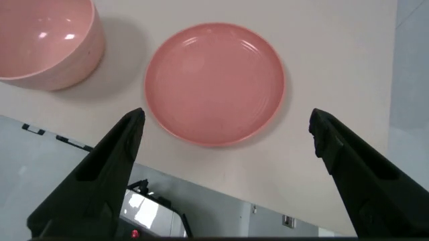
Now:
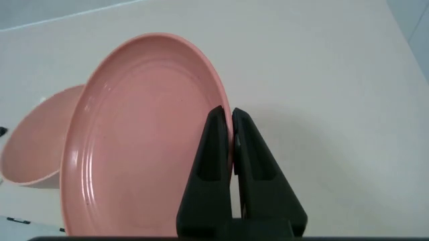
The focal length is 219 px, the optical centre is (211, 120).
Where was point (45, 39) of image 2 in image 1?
out of view
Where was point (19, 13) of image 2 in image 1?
out of view
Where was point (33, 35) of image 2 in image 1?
out of view
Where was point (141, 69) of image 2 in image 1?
out of view
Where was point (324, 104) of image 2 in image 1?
[304, 68]
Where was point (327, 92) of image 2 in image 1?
[310, 57]
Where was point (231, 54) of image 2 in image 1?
out of view
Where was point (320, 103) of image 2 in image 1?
[301, 66]
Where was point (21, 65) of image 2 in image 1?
out of view
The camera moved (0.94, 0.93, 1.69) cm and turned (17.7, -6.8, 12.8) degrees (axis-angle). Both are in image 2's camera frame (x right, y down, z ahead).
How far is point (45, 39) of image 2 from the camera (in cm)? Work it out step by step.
Match in image 1: out of view, so can't triangulate
Depth by eye ≈ 68.5 cm
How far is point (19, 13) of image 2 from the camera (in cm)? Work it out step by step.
Match in image 1: out of view, so can't triangulate
Depth by eye ≈ 77.8 cm
